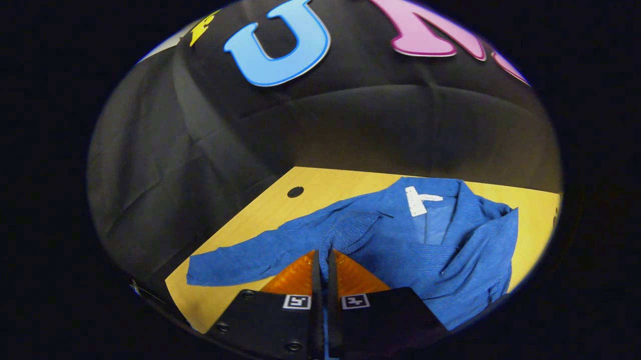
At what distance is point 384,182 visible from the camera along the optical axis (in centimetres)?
40.2

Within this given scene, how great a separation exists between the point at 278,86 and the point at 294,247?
466mm

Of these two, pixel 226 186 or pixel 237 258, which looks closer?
pixel 237 258

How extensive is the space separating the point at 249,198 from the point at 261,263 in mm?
607

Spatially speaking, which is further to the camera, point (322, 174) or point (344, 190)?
point (322, 174)

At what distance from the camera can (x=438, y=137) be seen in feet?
0.87

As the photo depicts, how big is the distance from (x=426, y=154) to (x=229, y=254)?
1.829ft

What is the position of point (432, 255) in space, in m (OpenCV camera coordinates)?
(0.175, 0.127, 0.182)

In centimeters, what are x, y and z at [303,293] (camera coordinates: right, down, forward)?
(-1.0, 7.0, 7.0)

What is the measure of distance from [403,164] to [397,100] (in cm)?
18.4

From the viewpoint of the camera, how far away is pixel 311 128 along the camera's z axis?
0.44 m

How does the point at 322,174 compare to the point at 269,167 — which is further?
the point at 269,167

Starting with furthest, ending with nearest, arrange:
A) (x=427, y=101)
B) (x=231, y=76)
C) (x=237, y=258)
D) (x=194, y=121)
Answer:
(x=194, y=121)
(x=231, y=76)
(x=237, y=258)
(x=427, y=101)

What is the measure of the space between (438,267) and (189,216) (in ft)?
3.63

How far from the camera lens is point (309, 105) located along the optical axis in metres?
0.38

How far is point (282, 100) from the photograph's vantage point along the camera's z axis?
40.2 cm

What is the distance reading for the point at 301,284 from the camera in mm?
81

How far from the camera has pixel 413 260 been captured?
192 millimetres

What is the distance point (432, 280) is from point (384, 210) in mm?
194

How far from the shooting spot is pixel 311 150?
517 mm

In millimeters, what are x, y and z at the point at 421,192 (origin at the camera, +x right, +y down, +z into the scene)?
(229, 21, 317)

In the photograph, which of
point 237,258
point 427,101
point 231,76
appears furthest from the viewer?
point 231,76

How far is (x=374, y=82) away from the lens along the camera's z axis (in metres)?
0.25
